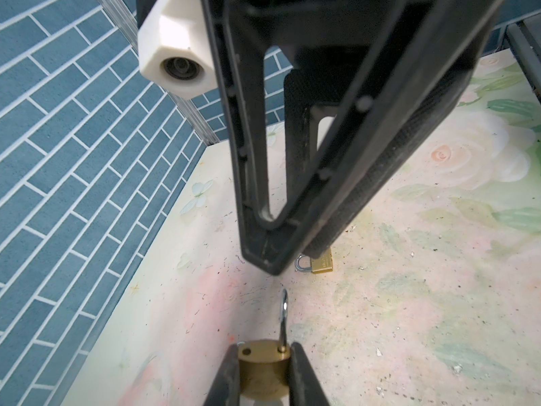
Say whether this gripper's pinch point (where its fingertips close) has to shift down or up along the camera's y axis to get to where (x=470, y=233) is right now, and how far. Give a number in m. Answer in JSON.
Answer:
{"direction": "up", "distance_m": 0.026}

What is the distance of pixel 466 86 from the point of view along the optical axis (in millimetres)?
79

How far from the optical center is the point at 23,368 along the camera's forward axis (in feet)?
1.206

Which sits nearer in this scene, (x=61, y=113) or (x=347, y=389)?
(x=347, y=389)

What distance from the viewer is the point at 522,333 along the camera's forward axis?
0.195 meters

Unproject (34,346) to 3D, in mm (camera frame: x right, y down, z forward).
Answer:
(-434, 245, 383)

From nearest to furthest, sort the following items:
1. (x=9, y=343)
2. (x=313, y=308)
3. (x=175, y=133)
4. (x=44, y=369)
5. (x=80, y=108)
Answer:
(x=313, y=308), (x=9, y=343), (x=44, y=369), (x=80, y=108), (x=175, y=133)

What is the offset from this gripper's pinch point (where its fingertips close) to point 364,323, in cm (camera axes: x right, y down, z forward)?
(11.0, 6.9, 16.1)

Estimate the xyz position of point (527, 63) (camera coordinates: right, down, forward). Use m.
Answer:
(0.380, -0.192, 0.370)

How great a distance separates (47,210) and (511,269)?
696mm

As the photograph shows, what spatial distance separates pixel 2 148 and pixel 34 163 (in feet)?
0.139

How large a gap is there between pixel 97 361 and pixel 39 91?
49.8 cm

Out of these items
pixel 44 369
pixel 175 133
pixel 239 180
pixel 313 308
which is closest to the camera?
pixel 239 180

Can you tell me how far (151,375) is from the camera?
0.332m

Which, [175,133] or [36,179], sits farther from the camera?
[175,133]

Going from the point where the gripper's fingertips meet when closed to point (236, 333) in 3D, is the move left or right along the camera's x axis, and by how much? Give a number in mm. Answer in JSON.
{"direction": "left", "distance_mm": 45}

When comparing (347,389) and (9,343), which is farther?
(9,343)

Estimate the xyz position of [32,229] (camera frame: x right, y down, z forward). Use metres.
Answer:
(-0.440, 0.044, 0.403)

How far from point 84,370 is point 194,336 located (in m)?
0.271

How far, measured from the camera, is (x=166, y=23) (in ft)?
0.331

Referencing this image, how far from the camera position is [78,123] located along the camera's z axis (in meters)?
0.488

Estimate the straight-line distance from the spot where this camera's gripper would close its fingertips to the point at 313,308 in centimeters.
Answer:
21.6

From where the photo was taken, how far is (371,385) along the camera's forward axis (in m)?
0.214

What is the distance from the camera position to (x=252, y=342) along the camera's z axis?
0.296 feet

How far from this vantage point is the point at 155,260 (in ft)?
1.682

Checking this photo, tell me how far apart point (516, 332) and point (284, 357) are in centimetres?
24.4

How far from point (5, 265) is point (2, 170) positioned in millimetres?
153
